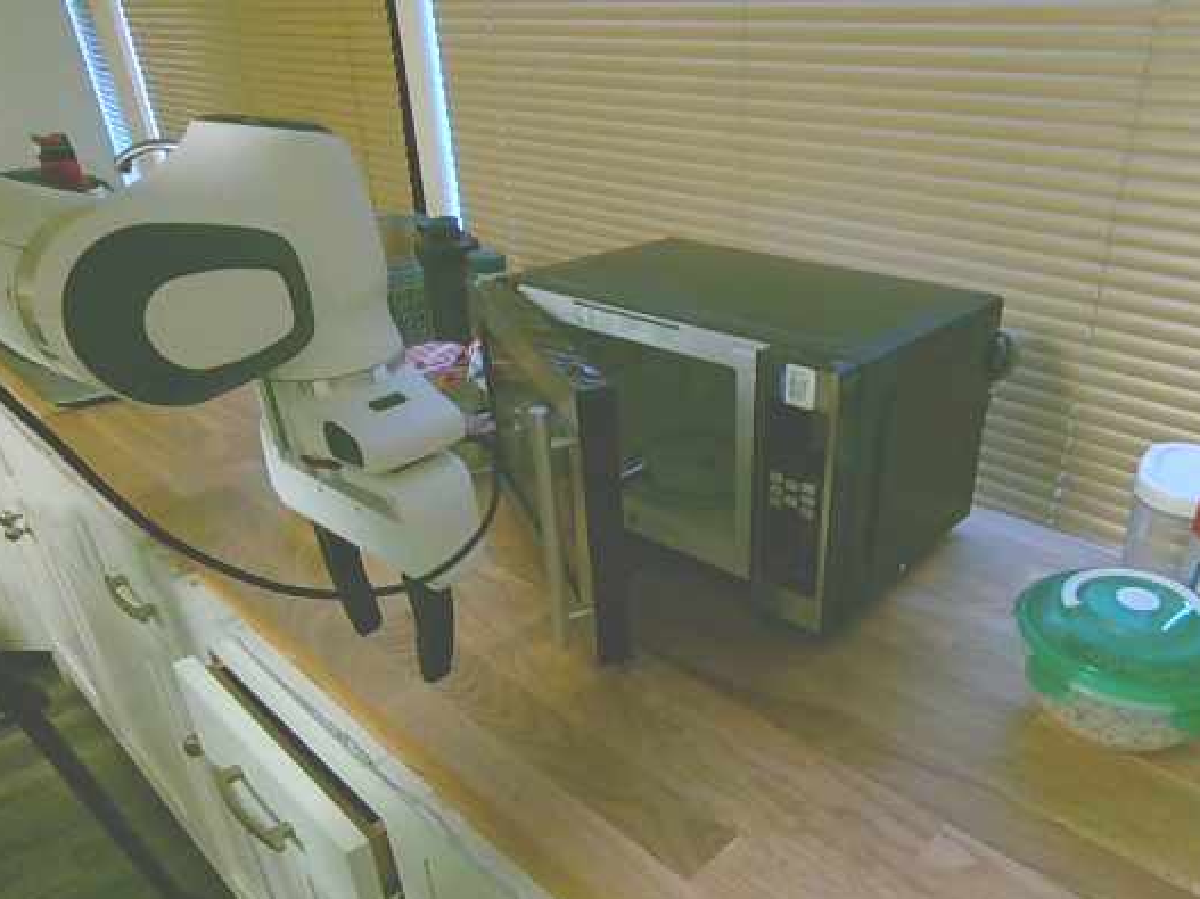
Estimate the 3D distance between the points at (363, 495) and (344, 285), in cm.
12.8
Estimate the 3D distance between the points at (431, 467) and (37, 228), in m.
0.21
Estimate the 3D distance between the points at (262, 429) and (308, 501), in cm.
5.7
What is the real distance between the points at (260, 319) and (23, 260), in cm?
10.4
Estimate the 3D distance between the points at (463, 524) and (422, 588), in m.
0.06
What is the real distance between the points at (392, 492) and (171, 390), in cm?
11.7
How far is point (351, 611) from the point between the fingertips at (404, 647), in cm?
4.8
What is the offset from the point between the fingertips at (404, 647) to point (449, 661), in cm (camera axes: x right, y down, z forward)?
4.0, 0.7, -2.5
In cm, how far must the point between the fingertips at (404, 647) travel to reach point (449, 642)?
5.5
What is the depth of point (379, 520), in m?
0.54
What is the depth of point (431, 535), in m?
0.51
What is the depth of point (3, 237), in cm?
43.1
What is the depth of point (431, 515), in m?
0.51
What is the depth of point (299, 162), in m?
0.45
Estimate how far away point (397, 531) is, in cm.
53.2
